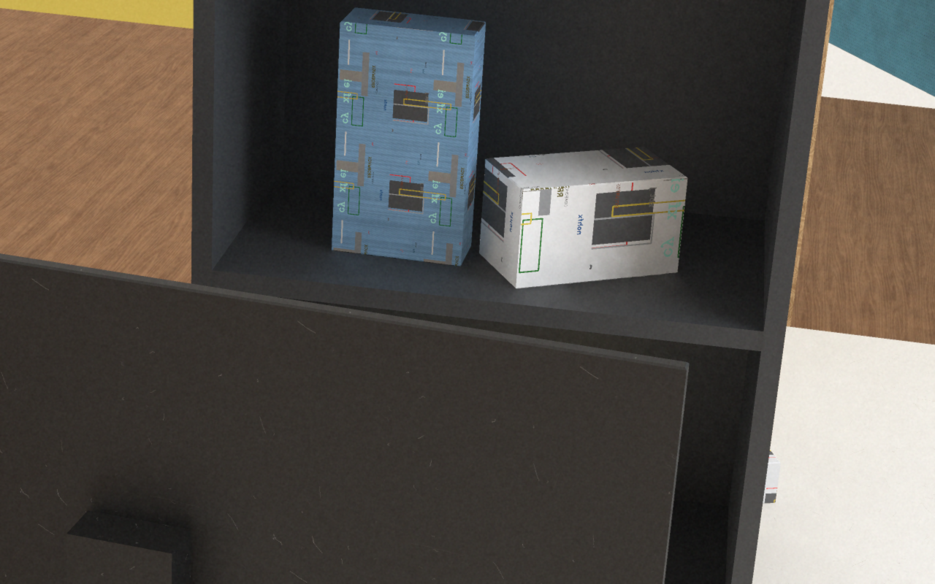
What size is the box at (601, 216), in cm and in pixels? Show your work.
True span: about 14.0 cm
Endpoints: (481, 225), (683, 210)
Apparent span = sqrt((683 - 481)^2 + (225 - 210)^2) = 203 px
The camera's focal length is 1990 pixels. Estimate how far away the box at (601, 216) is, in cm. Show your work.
Depth = focal length * true span / apparent span = 1990 * 14.0 / 203 = 137.2 cm
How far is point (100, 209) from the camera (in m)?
4.776
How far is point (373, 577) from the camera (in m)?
0.968
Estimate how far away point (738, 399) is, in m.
1.561
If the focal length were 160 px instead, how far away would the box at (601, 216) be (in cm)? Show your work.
Depth = focal length * true span / apparent span = 160 * 14.0 / 203 = 11.0 cm
